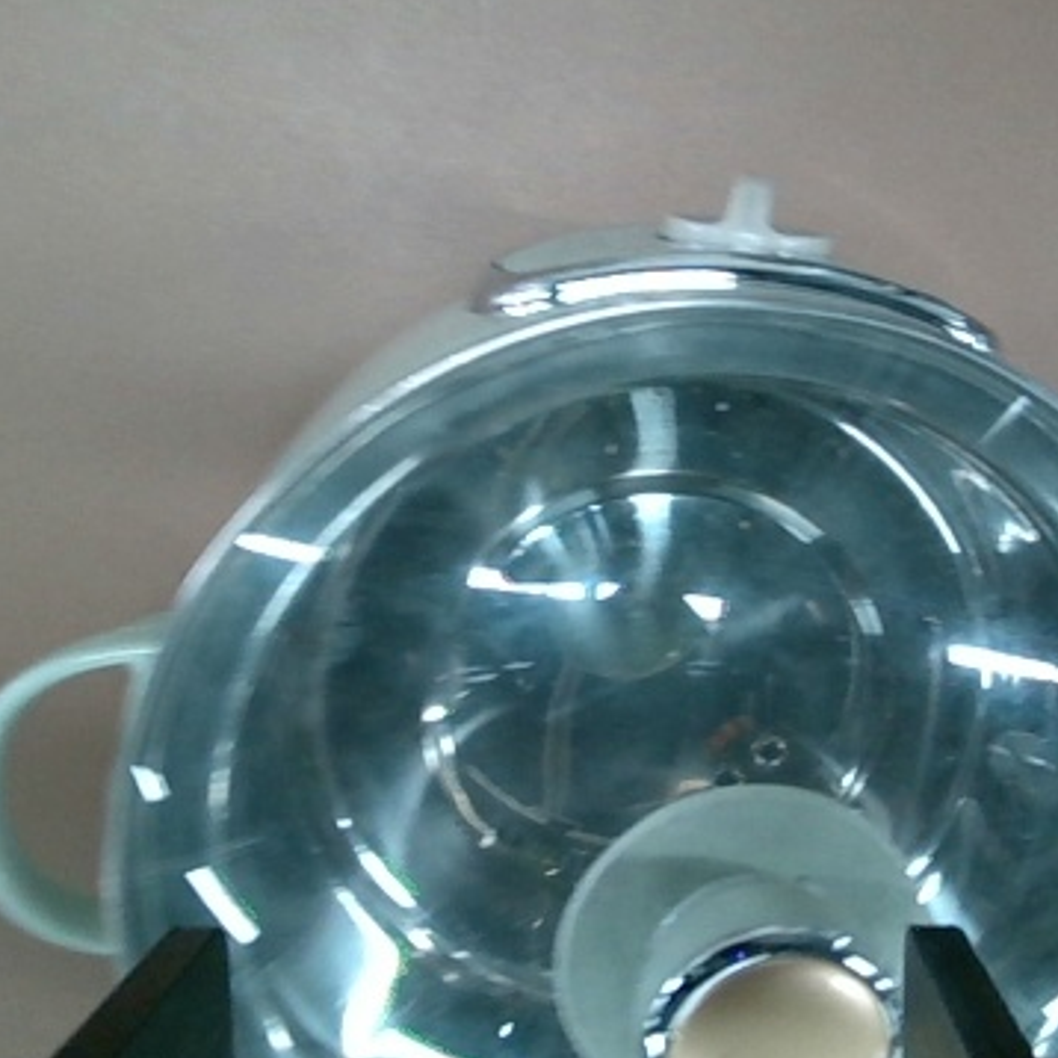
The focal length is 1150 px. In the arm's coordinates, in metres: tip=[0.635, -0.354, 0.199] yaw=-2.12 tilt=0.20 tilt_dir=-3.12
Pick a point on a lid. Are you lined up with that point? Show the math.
Lid: at (589, 586)
Going straight down, the gripper lands at: (545, 664)
Gap right in the picture: about 0.011 m
Gap up in the picture: about 0.018 m
Picture right, in the arm's axes = (cos(yaw), sin(yaw)) = (cos(-2.12), sin(-2.12)) = (-0.522, -0.853)
Picture up, in the arm's axes = (-sin(yaw), cos(yaw)) = (0.853, -0.522)
Move = gap right * picture right + gap up * picture up = 0.011 * (-0.522, -0.853) + 0.018 * (0.853, -0.522) = (0.010, -0.019) m
Goal = tip + move = (0.635, -0.354) + (0.010, -0.019) = (0.645, -0.373) m
Distance to move = sqrt(0.010^2 + (-0.019)^2) = 0.021 m
Lined up (within 0.02 m)? 0.021 >= 0.02, so no
